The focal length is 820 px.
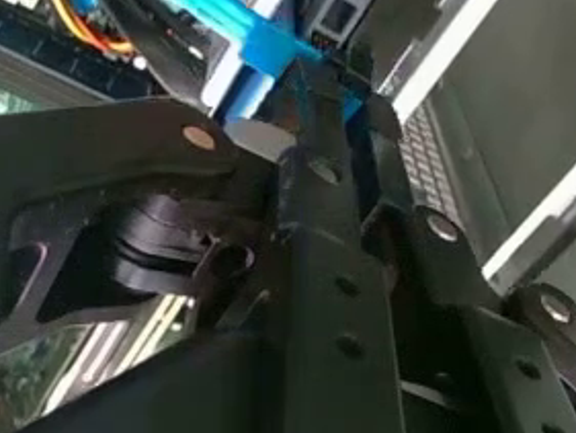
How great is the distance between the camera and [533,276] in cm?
19.5

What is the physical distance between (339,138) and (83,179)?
0.163 feet

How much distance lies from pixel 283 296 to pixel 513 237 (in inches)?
4.84

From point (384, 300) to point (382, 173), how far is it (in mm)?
46

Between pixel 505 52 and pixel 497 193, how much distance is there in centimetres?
6.3

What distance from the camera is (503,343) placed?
0.097 m

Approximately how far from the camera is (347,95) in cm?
15.1

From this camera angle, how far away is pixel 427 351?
10.7 centimetres

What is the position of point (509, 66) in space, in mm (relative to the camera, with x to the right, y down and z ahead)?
(77, -52, 281)

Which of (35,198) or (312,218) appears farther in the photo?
(312,218)

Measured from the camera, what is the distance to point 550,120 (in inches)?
9.52

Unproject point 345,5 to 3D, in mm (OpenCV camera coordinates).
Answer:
(13, -46, 176)

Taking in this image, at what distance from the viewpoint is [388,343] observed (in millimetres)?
86

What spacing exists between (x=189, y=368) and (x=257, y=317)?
0.53 inches

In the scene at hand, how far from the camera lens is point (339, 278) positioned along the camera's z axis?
3.62 inches

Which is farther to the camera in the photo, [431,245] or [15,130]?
[431,245]

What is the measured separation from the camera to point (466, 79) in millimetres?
310

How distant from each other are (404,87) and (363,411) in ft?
0.401

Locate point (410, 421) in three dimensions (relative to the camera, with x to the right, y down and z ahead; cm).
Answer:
(1.3, 2.2, 8.9)

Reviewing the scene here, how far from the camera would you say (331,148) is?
125 millimetres
